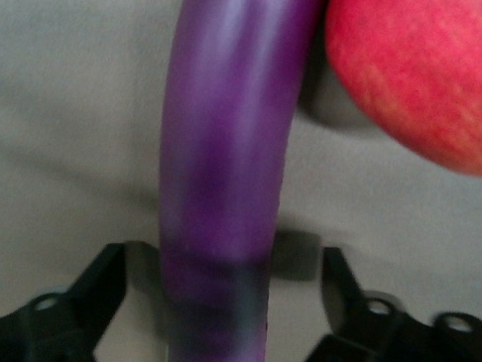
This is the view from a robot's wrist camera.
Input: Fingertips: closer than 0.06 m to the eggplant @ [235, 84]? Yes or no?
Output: No
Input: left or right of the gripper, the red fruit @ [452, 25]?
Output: Right
